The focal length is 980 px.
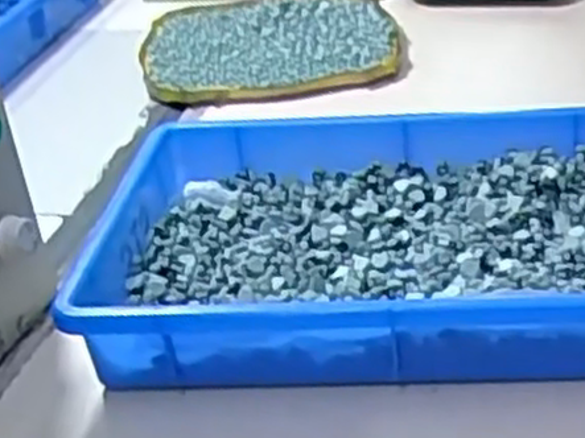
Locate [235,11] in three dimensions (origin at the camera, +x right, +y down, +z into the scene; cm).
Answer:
(-6.3, -23.7, 113.7)

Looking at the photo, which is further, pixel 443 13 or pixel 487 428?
pixel 443 13

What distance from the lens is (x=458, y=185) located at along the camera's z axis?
697 mm

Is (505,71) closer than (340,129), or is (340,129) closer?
(340,129)

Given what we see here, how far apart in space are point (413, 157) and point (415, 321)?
0.742 ft

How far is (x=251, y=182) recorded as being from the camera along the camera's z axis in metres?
0.731

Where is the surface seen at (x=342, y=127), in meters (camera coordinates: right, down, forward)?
(0.037, -0.067, 0.721)

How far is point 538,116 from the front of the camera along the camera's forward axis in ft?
2.263

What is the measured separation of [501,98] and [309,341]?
780 mm

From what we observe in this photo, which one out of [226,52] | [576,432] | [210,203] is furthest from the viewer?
[226,52]

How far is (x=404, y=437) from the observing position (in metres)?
0.505

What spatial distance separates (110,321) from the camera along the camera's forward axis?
530 millimetres

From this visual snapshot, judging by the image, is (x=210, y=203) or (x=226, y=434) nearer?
(x=226, y=434)

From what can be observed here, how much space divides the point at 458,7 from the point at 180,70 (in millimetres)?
346

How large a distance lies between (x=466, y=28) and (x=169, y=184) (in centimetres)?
53.8

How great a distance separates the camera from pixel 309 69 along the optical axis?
3.136 feet

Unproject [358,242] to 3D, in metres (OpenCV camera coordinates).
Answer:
(0.044, 0.015, 0.654)

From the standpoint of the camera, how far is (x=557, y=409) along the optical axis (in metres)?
0.514

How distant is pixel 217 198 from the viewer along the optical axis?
715mm

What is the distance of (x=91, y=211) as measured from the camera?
78.3 centimetres

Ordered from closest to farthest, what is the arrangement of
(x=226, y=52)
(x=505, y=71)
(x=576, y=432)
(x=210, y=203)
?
(x=576, y=432) < (x=210, y=203) < (x=226, y=52) < (x=505, y=71)

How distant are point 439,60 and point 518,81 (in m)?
0.109

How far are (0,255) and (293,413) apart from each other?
0.664ft
